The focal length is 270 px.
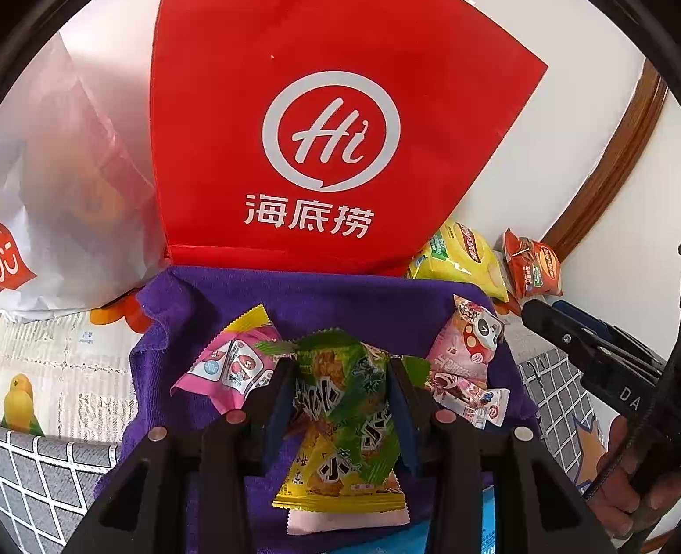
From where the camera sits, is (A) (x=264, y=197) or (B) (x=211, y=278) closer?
(A) (x=264, y=197)

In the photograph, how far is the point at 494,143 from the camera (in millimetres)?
154

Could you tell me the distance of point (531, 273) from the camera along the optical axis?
1.262ft

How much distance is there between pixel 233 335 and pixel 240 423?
81mm

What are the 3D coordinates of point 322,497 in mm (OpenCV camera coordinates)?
(-10, 118, 109)

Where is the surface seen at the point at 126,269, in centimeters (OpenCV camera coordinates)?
(-18.1, -1.0, 17.6)

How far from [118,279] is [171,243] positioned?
6.1 cm

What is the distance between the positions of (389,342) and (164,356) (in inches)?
7.55

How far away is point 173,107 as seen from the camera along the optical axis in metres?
0.11

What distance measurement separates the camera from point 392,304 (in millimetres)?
264

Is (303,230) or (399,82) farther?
(303,230)

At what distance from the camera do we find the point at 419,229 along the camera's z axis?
0.722 feet

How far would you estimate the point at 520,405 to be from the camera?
20.6 cm

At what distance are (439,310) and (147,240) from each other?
296 millimetres

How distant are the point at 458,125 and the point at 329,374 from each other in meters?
0.17

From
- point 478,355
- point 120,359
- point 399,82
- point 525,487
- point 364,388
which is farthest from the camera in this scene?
point 478,355

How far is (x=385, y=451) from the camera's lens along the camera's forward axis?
10.6 centimetres

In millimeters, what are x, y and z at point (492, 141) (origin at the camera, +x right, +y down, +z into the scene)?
(107, -99, 153)

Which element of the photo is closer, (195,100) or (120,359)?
(195,100)

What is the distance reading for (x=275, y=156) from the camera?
153 mm

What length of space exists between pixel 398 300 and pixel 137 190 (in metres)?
0.26

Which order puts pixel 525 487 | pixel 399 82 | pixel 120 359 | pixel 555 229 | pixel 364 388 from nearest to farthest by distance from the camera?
1. pixel 525 487
2. pixel 364 388
3. pixel 399 82
4. pixel 120 359
5. pixel 555 229

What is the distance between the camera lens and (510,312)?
355 mm
